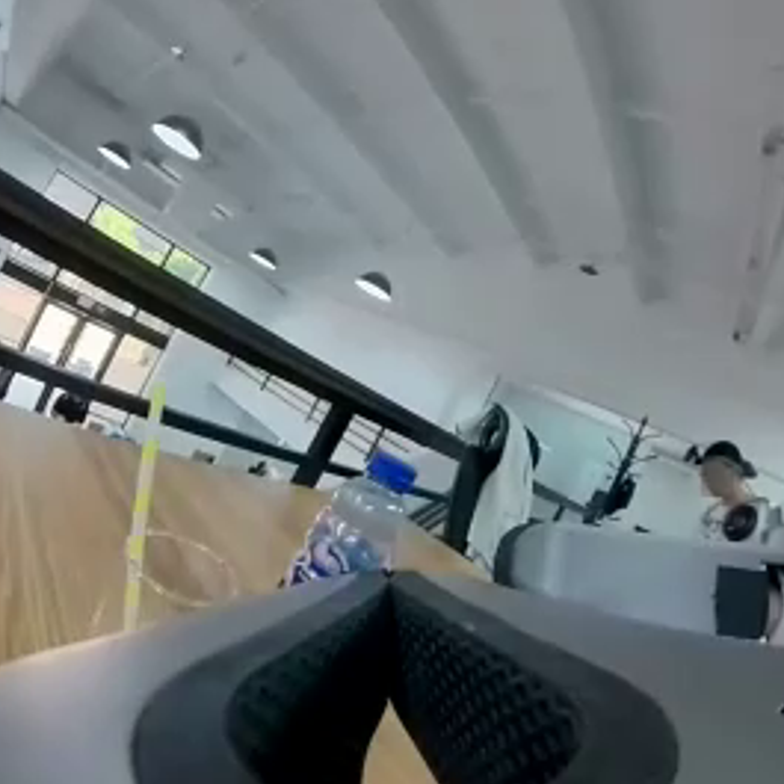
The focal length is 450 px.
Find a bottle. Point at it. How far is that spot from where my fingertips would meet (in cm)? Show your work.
Where the fingertips would meet: at (412, 568), depth ≈ 11.0 cm
Bottle: at (356, 531), depth ≈ 32.9 cm
Forward = object depth - fingertip depth = 32.9 - 11.0 = 21.9 cm
Right of the fingertips ≈ -2.7 cm
Down from the fingertips ≈ 7.6 cm
Straight-line distance = sqrt(forward^2 + right^2 + down^2) = sqrt(21.9^2 + (-2.7)^2 + 7.6^2) = 23.3 cm
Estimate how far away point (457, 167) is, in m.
4.86
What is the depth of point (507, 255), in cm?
630.0
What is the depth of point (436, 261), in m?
7.36
